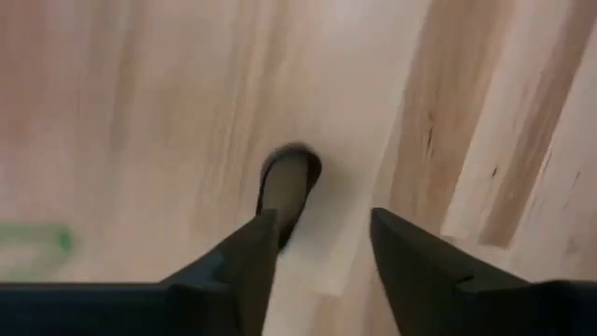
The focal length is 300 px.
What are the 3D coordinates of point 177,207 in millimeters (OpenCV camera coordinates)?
(-63, 19, 154)

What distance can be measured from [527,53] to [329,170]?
118mm

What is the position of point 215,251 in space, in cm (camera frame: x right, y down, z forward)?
(-2.0, 1.9, 7.2)

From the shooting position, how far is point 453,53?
0.15 meters

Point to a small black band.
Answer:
(289, 190)

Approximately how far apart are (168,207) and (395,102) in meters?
0.13

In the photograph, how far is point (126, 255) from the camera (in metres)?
0.16

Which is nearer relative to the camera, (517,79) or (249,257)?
(249,257)

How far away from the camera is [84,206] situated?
151mm

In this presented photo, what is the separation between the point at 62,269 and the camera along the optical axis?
0.510 feet

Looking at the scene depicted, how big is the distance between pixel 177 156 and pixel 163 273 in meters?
0.06

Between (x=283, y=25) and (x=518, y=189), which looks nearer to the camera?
(x=283, y=25)

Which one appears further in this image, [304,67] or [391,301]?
[304,67]

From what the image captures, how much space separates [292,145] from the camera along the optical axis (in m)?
0.15

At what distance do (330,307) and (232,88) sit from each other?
0.13 m

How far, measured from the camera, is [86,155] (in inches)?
5.77

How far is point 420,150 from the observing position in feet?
0.52

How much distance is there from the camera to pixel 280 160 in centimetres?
15.3
